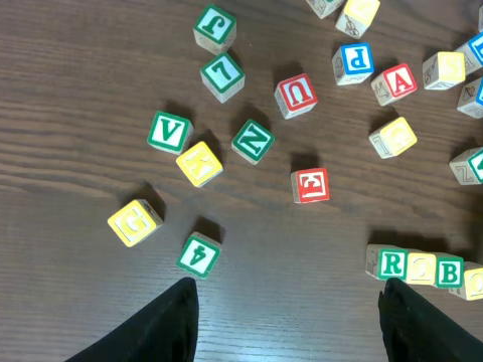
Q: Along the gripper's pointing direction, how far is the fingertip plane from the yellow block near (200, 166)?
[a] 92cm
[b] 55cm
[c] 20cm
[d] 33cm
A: c
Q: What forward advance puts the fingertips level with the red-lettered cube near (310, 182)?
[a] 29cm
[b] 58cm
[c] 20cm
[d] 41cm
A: c
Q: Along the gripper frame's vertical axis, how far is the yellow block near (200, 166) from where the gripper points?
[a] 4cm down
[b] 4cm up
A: a
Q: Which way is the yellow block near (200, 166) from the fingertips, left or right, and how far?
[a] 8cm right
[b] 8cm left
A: b
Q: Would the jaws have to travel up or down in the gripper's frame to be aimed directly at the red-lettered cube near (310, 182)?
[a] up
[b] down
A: b
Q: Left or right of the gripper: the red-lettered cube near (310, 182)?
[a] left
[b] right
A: b
